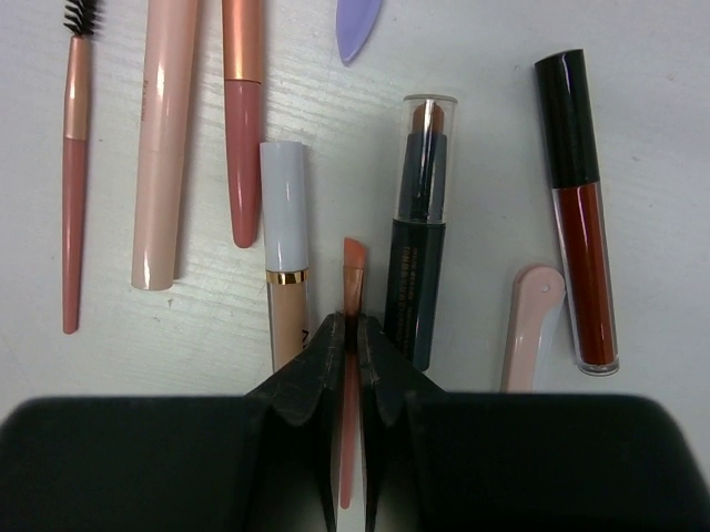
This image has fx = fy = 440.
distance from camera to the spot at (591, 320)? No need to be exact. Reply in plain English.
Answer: Looking through the camera, the spot at (591, 320) is about 14 cm away.
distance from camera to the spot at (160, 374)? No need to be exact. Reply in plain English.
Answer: Looking through the camera, the spot at (160, 374) is about 15 cm away.
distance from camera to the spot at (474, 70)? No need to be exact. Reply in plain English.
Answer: Looking through the camera, the spot at (474, 70) is about 13 cm away.
